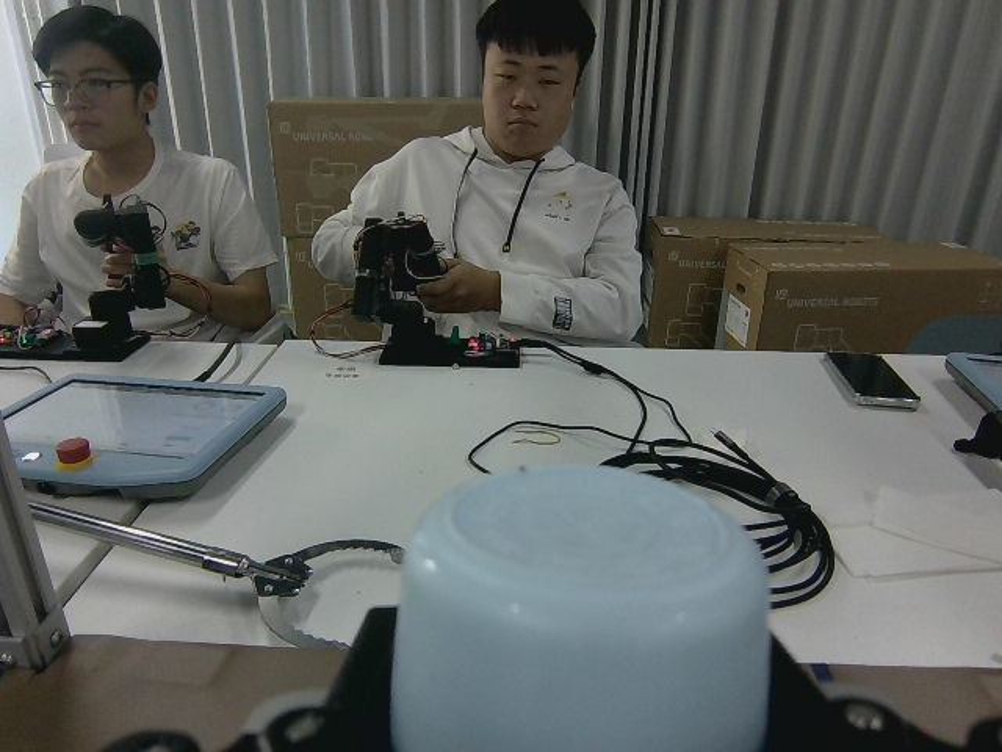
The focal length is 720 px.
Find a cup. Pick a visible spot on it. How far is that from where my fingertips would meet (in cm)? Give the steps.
Where the fingertips would meet: pixel (558, 644), depth ≈ 16.0 cm
Cup: pixel (578, 611), depth ≈ 9.6 cm
Forward = object depth - fingertip depth = 9.6 - 16.0 = -6.4 cm
Right of the fingertips ≈ -0.2 cm
Down from the fingertips ≈ -2.8 cm
Straight-line distance = √(forward² + right² + down²) = √((-6.4)² + (-0.2)² + (-2.8)²) = 7.0 cm
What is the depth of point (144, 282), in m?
1.02
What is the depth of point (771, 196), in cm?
319.3
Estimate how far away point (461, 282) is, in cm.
120.6
